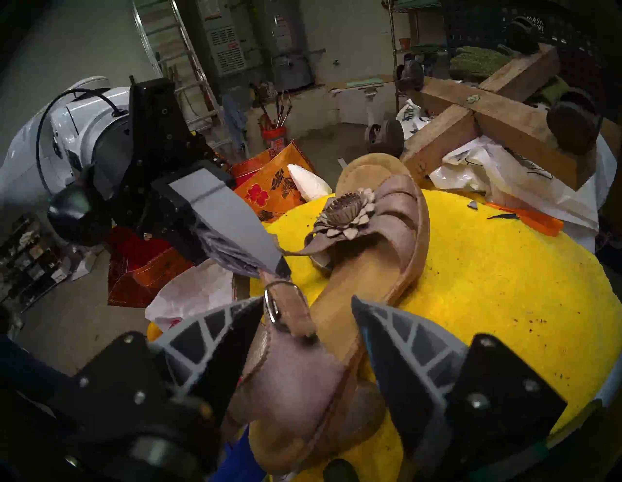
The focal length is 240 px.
Q: need distance the point at (125, 182) to the metal buckle located at (272, 304)
A: 0.114m
Q: Can you tell me whether the point at (141, 424) or the point at (318, 27) is closer to the camera?
A: the point at (141, 424)
Q: Nearer to camera: the metal buckle located at (272, 304), or the point at (133, 78)?
A: the metal buckle located at (272, 304)
